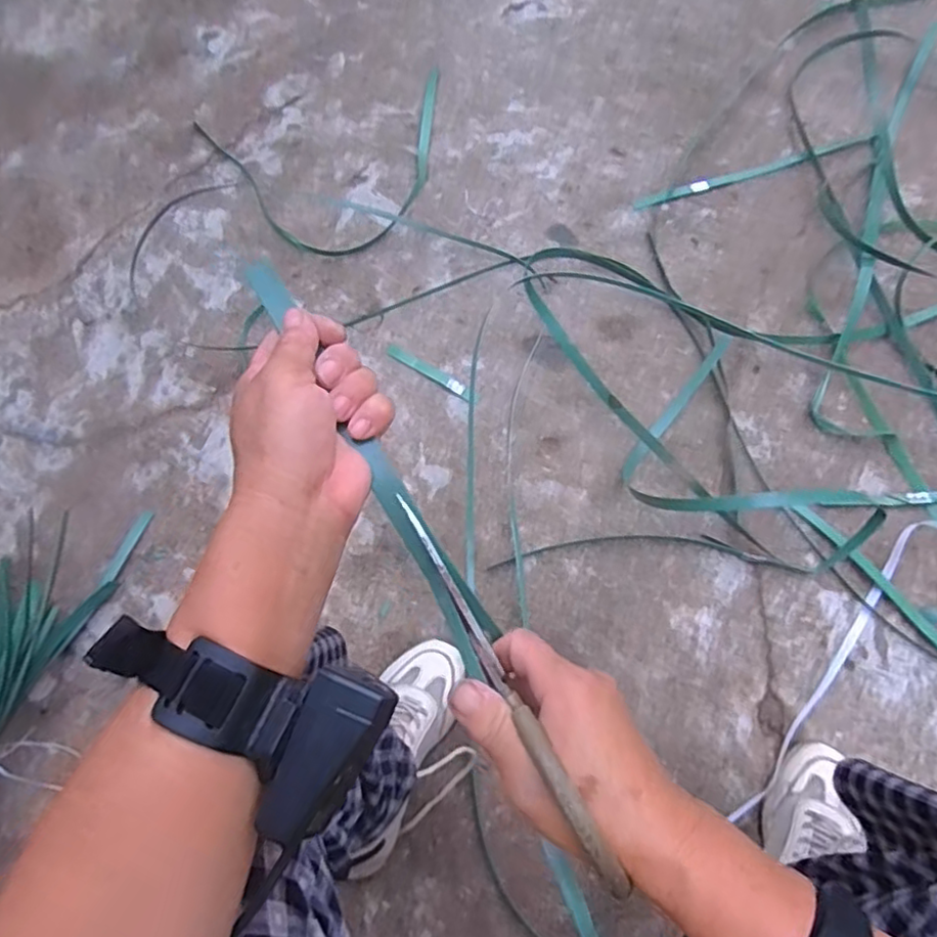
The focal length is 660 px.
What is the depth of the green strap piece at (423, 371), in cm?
91.4
